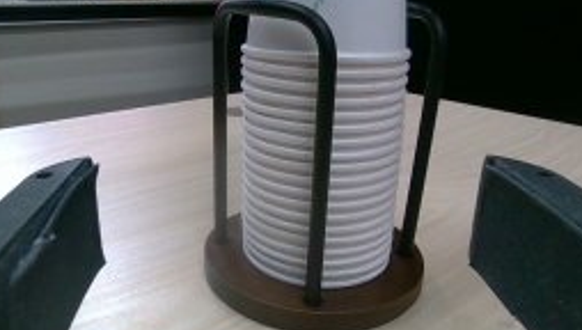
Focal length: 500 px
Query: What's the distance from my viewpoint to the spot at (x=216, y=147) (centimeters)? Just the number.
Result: 23.6
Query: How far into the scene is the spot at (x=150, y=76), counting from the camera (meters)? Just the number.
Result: 1.734
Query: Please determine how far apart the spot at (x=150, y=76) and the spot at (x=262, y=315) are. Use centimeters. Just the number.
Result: 164.6
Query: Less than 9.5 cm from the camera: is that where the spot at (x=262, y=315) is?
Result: No
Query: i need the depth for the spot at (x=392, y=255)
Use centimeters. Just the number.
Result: 25.0
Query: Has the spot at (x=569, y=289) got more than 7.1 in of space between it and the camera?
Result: No
